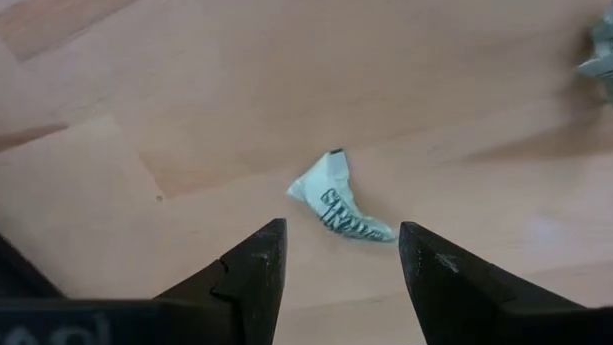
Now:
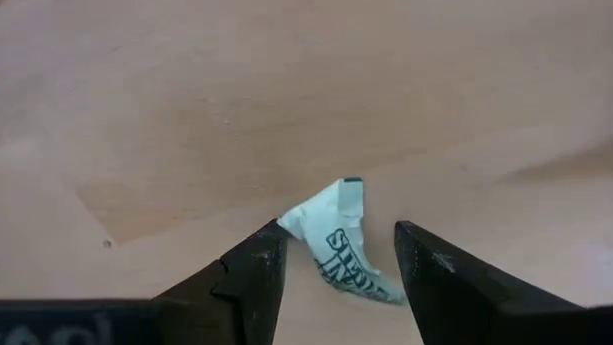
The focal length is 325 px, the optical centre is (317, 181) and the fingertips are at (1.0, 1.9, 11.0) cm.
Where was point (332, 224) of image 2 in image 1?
[325, 187]
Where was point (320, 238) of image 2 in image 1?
[317, 198]
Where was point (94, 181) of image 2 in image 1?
[155, 150]
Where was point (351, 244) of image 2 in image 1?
[343, 198]
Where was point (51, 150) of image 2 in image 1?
[125, 127]
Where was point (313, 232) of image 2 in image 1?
[312, 194]
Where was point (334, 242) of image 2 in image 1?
[327, 199]
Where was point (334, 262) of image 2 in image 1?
[330, 214]
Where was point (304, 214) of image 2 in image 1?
[303, 183]
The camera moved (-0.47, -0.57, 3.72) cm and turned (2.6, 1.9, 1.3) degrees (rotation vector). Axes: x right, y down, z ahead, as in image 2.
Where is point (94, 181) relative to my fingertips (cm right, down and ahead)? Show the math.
In image 1: (155, 150)
Lens distortion: small
Without the rotation = (155, 150) rotated by (-2.6, -1.9, -1.3) degrees = (141, 168)
Parallax in x = 141 - 94 = 47 px
Pixels from centre = 141 - 317 = -176 px
Depth = (focal length × move right - pixels from centre × move ahead) / parallax = (325 × (-0.47) - (-176) × 3.72) / 47 = (-152.75 - (-654.72)) / 47 = 501.97 / 47 = 10.7 cm
Right of the camera = (x - centre x) × depth / focal length = (94 - 317) × 10.7 / 325 = -7.3 cm
Down from the camera = (y - centre y) × depth / focal length = (181 - 181) × 10.7 / 325 = 0.0 cm
From the fingertips = (right, down, depth) - fingertips = (-7.3, 0.0, 10.7) - (1.0, 1.9, 11.0) = (-8.3, -1.9, -0.3) cm
If I closed now, would that point be between the fingertips? no
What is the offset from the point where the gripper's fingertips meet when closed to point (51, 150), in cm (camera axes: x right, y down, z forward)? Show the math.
In image 1: (125, 127)
Lens distortion: small
Without the rotation = (125, 127) rotated by (-2.6, -1.9, -1.3) degrees = (110, 146)
Parallax in x = 110 - 51 = 59 px
Pixels from centre = 110 - 317 = -207 px
Depth = (focal length × move right - pixels from centre × move ahead) / parallax = (325 × (-0.47) - (-207) × 3.72) / 59 = (-152.75 - (-770.04)) / 59 = 617.29 / 59 = 10.5 cm
Right of the camera = (x - centre x) × depth / focal length = (51 - 317) × 10.5 / 325 = -8.6 cm
Down from the camera = (y - centre y) × depth / focal length = (150 - 181) × 10.5 / 325 = -1.0 cm
From the fingertips = (right, down, depth) - fingertips = (-8.6, -1.0, 10.5) - (1.0, 1.9, 11.0) = (-9.6, -2.9, -0.5) cm
If I closed now, would that point be between the fingertips? no
